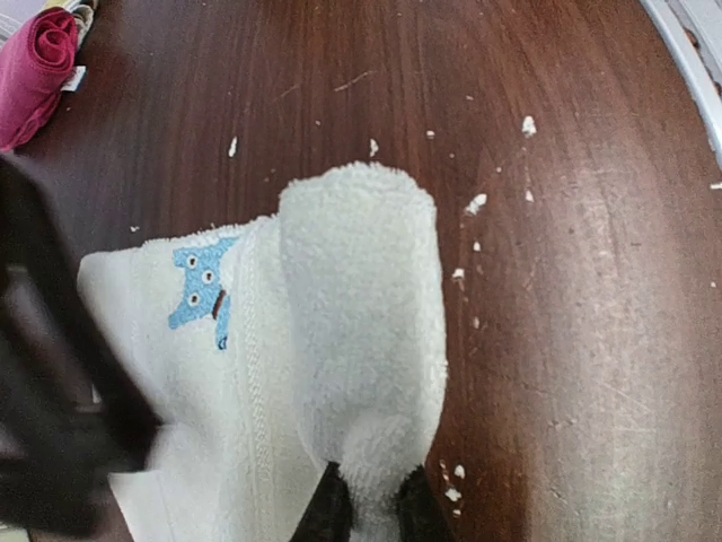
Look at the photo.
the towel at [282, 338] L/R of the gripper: left
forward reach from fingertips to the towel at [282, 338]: 1 in
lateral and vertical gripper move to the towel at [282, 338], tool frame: left 1 in; up 1 in
